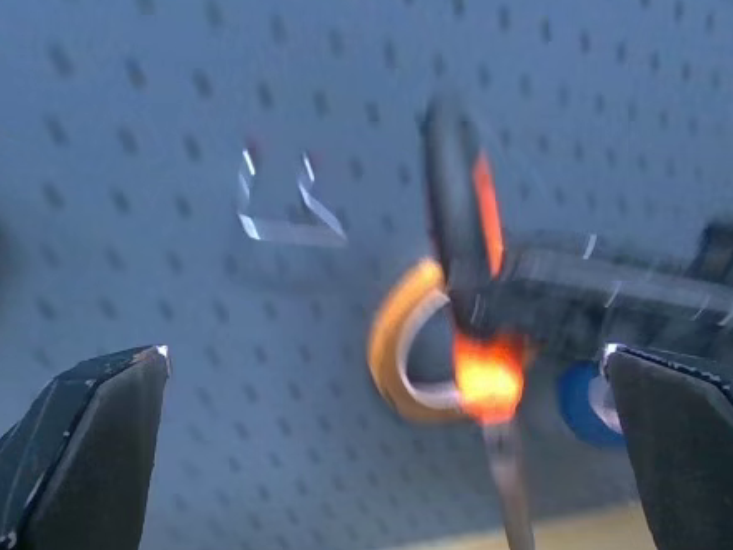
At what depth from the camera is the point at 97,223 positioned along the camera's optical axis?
9.62 inches

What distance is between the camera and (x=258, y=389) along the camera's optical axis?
0.320 meters

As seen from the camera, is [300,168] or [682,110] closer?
[300,168]

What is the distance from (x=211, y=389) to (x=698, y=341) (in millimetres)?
224

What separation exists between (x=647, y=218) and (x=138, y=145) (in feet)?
0.921

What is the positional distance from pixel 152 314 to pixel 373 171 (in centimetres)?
11.2

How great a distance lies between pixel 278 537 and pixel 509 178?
0.247 meters

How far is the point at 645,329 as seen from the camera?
143 millimetres

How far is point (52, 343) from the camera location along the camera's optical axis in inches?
10.25

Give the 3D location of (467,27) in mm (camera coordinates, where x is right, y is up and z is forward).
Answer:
(41, 100, 272)

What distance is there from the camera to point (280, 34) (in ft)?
0.788

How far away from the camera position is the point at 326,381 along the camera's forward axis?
13.25 inches

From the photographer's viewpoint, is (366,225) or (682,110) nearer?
(366,225)

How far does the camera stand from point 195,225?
262mm

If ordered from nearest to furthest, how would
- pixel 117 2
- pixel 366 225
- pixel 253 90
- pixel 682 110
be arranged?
pixel 117 2, pixel 253 90, pixel 366 225, pixel 682 110

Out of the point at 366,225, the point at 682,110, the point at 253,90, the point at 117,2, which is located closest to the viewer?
the point at 117,2

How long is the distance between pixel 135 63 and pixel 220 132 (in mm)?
38

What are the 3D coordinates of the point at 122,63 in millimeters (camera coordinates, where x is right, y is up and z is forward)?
(-83, 72, 222)

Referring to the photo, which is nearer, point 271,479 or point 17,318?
point 17,318

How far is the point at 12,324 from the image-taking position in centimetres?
24.9

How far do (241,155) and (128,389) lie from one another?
0.593 feet

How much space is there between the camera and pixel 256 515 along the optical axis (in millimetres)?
368

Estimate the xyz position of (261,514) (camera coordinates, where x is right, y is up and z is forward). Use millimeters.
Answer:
(-61, -139, 369)
